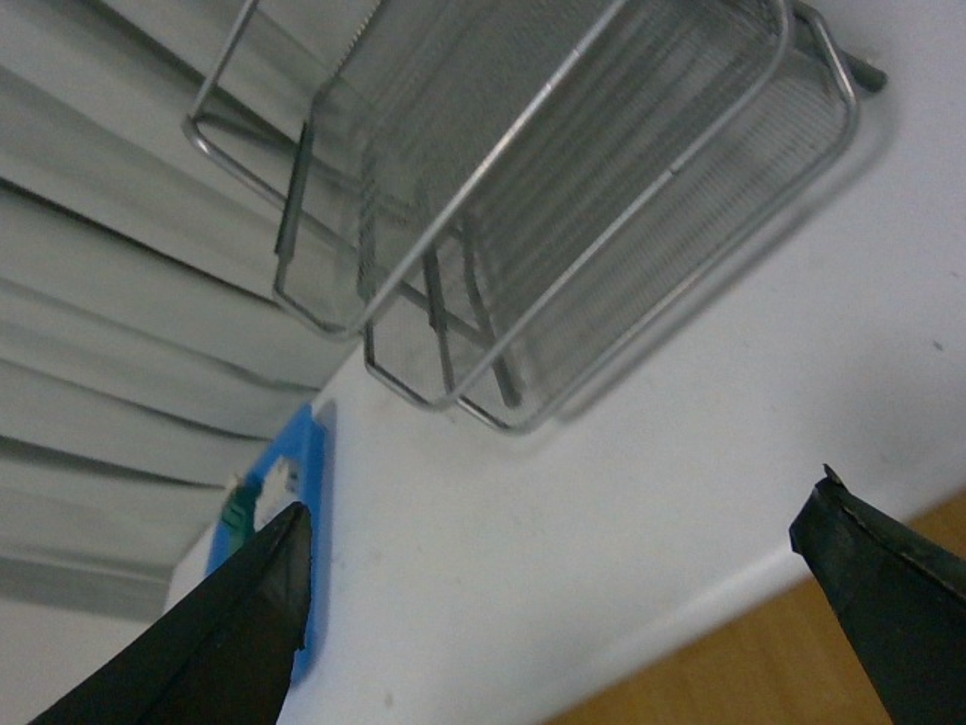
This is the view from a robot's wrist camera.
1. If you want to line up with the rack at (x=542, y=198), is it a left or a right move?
Right.
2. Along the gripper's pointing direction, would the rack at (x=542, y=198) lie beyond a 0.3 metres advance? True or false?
True.
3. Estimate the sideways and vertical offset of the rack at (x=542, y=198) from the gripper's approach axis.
0.041 metres to the right, 0.061 metres down.
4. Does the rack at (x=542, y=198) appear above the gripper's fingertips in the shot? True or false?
True.
